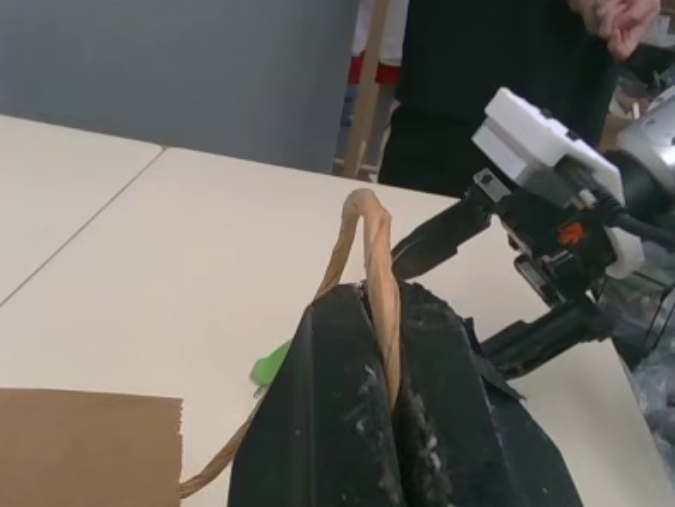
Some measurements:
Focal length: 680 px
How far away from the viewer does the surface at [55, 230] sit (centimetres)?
approximately 48.9 centimetres
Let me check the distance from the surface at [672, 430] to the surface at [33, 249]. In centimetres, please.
approximately 120.1 centimetres
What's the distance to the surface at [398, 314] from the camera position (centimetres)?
approximately 7.5 centimetres
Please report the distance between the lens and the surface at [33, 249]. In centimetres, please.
approximately 46.1 centimetres
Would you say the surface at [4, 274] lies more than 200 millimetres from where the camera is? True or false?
true
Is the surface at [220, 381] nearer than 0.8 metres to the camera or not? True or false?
true
